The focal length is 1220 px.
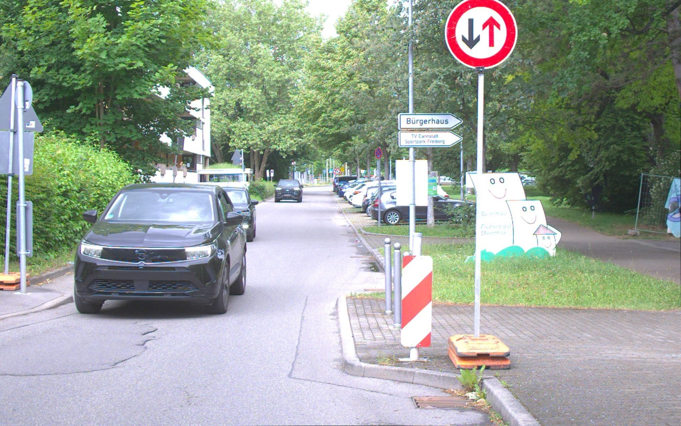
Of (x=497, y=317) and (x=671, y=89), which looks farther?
(x=671, y=89)

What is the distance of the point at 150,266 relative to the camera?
1468 cm

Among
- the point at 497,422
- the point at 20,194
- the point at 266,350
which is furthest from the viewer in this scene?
the point at 20,194

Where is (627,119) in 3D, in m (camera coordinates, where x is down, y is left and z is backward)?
(-3.48, -11.36, -47.74)

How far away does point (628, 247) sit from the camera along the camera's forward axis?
108ft

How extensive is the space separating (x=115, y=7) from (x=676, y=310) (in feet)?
68.5

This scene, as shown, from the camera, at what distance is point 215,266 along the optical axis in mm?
14772

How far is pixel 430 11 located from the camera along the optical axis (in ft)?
89.0

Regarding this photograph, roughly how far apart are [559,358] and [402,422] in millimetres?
2879

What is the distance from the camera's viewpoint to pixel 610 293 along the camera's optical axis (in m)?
18.4

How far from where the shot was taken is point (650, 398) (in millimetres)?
8280

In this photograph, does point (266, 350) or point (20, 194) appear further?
point (20, 194)

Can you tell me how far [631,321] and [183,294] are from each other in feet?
18.1

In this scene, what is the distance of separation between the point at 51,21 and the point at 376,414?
24.8 metres

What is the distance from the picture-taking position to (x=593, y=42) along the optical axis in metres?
24.7

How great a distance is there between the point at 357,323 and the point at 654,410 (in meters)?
6.43

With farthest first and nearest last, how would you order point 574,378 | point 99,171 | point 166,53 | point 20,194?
point 166,53 → point 99,171 → point 20,194 → point 574,378

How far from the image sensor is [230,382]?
975cm

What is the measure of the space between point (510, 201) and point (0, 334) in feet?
41.5

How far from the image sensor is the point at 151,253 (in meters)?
14.7

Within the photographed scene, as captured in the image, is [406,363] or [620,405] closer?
[620,405]

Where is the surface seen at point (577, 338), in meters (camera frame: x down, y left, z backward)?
(1.35, -2.50, -12.71)

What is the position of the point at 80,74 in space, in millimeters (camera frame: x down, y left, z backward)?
(-3537, 6829, -32188)
